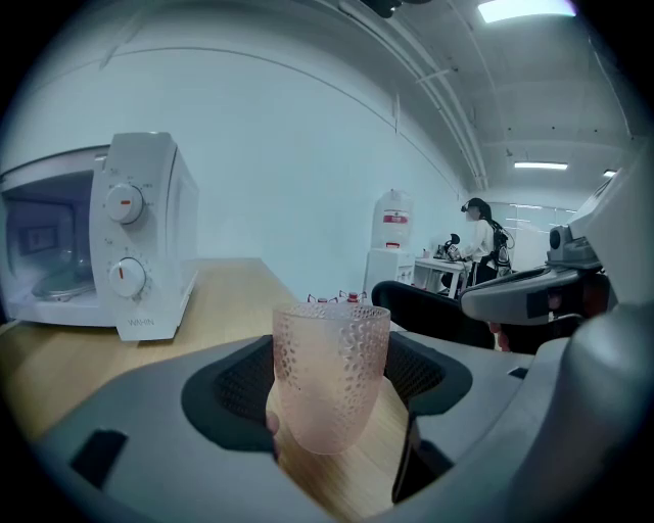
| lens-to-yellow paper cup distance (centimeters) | Not in the image. |
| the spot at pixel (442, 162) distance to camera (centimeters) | 204.2 |
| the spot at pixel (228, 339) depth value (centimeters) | 17.5 |
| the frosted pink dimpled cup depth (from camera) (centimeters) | 6.0 |
